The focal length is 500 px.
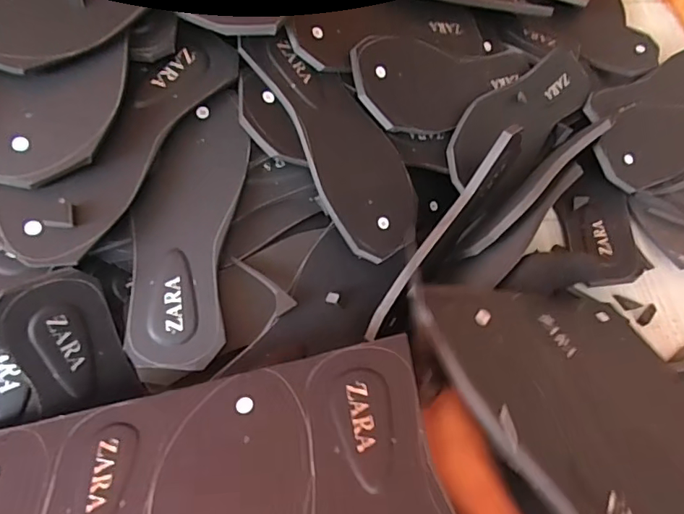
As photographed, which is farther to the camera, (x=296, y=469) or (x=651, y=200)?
(x=651, y=200)

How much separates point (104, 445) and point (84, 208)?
0.597 ft

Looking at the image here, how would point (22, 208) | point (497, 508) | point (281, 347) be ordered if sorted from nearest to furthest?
point (497, 508), point (22, 208), point (281, 347)

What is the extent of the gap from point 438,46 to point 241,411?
0.44m

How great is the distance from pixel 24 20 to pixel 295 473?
0.39 metres

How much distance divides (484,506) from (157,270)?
30.7 centimetres

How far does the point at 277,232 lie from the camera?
47.8 centimetres

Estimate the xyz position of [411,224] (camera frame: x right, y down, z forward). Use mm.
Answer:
(68, -31, 484)

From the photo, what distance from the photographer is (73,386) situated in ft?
1.28

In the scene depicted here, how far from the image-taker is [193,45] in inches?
17.54

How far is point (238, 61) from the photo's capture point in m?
0.46

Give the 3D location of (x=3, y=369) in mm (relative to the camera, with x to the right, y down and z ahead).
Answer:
(-257, 85, 377)

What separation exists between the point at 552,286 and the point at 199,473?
360 mm

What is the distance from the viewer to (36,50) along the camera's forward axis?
385mm

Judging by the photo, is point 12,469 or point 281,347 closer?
point 12,469

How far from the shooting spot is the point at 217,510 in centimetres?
29.8

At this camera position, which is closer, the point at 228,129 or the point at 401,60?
the point at 228,129

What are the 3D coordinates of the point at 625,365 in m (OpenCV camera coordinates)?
(0.251, 0.096, 0.440)

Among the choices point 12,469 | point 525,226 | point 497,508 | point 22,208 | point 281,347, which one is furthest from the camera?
point 525,226

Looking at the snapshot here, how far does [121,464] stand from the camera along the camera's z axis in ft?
1.07

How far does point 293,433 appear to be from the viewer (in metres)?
0.32

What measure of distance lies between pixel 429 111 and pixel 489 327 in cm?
24.6

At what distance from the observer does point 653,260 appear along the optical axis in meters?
0.59
